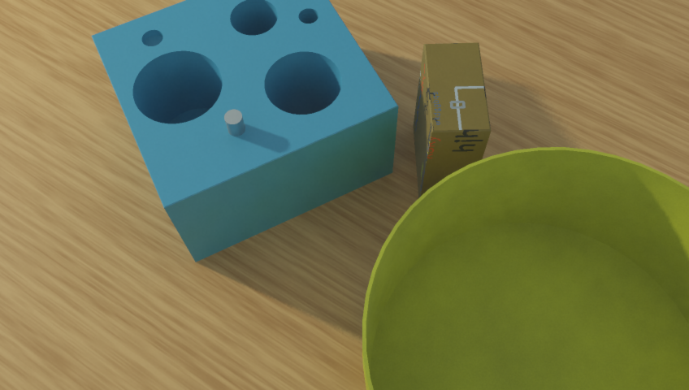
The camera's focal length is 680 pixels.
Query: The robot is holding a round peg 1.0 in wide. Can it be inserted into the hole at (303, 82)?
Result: yes
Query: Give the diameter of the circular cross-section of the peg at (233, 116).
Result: approx. 0.4 in
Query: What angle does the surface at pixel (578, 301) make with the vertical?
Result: approx. 90 degrees
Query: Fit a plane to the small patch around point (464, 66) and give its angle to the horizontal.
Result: approx. 0 degrees
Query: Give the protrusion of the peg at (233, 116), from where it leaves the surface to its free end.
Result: approx. 0.5 in
